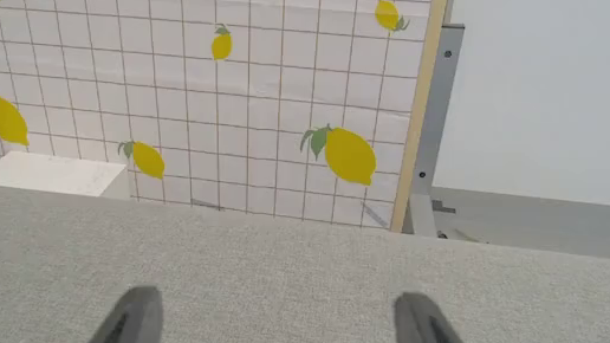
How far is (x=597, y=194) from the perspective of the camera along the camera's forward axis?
1078 mm

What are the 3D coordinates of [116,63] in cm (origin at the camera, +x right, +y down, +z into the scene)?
(-28.7, -16.3, 89.6)

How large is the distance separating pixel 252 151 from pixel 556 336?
653 mm

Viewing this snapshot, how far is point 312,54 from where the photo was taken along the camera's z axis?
85.9cm

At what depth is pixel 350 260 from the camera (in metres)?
0.390

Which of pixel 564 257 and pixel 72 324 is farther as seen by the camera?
pixel 564 257

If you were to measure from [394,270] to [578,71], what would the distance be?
2.463 ft

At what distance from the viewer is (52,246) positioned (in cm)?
36.8

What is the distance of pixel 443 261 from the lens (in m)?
0.398

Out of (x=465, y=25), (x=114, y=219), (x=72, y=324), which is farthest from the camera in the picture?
(x=465, y=25)

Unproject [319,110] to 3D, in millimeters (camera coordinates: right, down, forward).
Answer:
(22, -88, 893)

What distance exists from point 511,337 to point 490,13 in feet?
2.449

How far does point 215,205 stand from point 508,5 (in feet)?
1.819

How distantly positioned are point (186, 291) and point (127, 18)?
634 mm

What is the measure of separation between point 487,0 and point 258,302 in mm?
779

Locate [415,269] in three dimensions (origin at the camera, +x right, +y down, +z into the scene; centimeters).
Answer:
(7.3, 6.5, 38.5)

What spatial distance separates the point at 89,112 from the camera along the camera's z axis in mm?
939

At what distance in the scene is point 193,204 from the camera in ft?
3.211

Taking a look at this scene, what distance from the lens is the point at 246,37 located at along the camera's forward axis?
859 millimetres

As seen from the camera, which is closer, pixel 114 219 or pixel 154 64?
pixel 114 219

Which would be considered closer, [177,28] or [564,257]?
[564,257]

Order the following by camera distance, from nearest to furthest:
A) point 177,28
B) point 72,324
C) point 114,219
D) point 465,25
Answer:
point 72,324 → point 114,219 → point 177,28 → point 465,25

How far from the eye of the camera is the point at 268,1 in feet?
2.737
